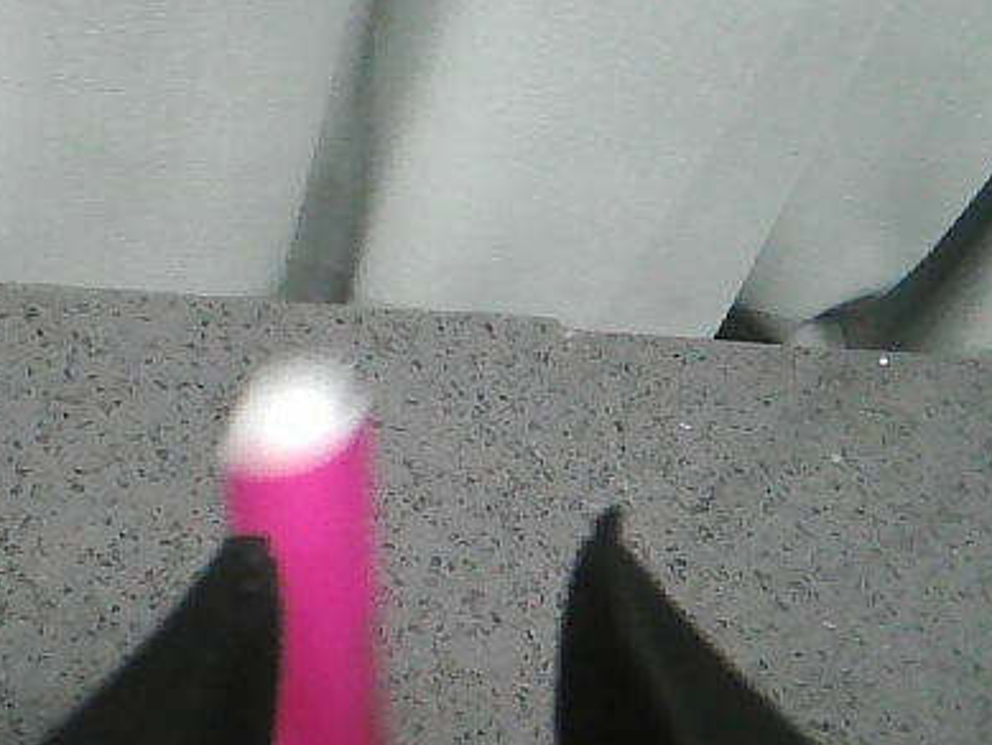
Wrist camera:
Prompt: lateral offset of the blurred pen near x=309, y=679 from the end effector's fingertips. In mm, please. Roughly is fine.
Response: Left 9 mm

Prompt: Camera-to-blurred pen near x=309, y=679 range?
[a] 24 mm
[b] 88 mm
[c] 12 mm
[d] 46 mm
Response: [b] 88 mm

